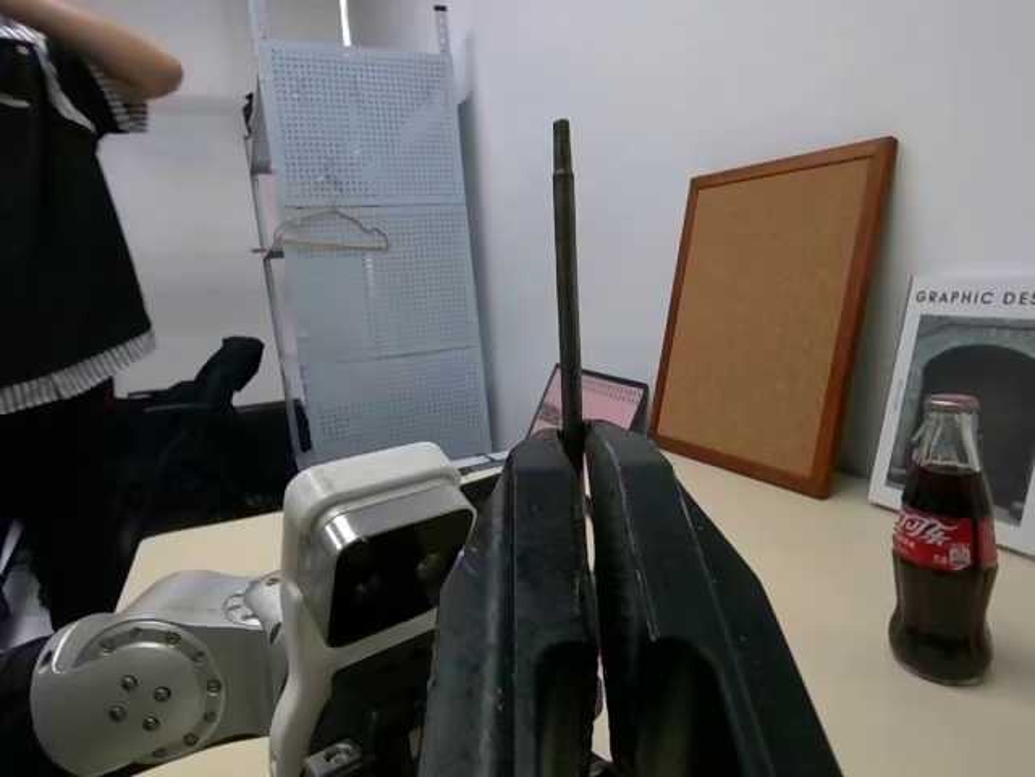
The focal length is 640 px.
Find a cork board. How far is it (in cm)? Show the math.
Location: (781, 235)
Edge pixels: (737, 472), (795, 158)
Apparent size = √((795 - 737)² + (472 - 158)²) = 319 px
Real size ≈ 37.3 cm
Distance from the camera = focal length · real size / apparent size = 640 · 37.3 / 319 = 74.8 cm
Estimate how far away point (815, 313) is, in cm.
69.5
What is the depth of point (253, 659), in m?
0.208
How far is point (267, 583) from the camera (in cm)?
22.7
